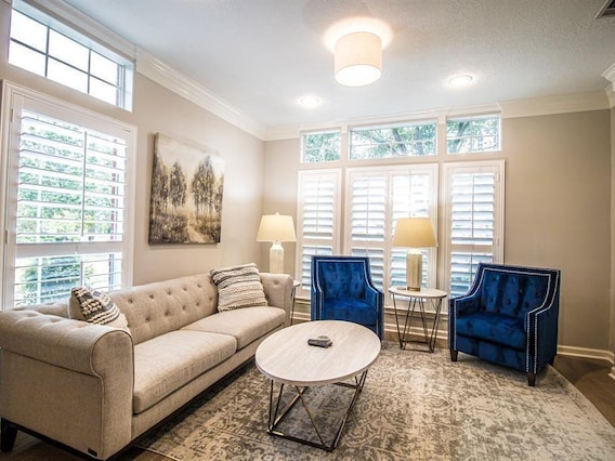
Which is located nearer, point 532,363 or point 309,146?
point 532,363

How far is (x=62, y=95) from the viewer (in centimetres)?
223

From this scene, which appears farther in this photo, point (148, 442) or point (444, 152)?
point (444, 152)

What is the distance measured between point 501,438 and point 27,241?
3.17 m

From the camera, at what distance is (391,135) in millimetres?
4371

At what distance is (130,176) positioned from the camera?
2.73 meters

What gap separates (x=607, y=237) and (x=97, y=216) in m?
4.79

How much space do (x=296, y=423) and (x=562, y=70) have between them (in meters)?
3.70

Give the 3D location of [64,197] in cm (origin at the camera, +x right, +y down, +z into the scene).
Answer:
(-166, -23, 223)

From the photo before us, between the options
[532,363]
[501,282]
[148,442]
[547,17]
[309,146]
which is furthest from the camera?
[309,146]

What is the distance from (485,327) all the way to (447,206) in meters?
1.51

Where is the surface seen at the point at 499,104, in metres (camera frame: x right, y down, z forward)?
(2.18, -1.44, 3.80)

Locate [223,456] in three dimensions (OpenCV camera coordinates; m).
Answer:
(-0.46, 1.24, 1.81)

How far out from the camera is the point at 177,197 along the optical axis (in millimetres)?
3203

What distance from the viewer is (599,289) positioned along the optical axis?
3.48m

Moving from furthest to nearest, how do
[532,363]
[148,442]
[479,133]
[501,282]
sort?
[479,133] > [501,282] > [532,363] > [148,442]

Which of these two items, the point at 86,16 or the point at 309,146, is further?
the point at 309,146

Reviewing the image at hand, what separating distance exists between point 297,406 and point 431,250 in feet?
8.29

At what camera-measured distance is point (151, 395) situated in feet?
5.71

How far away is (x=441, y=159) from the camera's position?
13.3 feet

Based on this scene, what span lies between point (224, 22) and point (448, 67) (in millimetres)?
1972

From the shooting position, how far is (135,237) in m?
2.82

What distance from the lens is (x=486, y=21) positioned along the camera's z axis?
2334mm
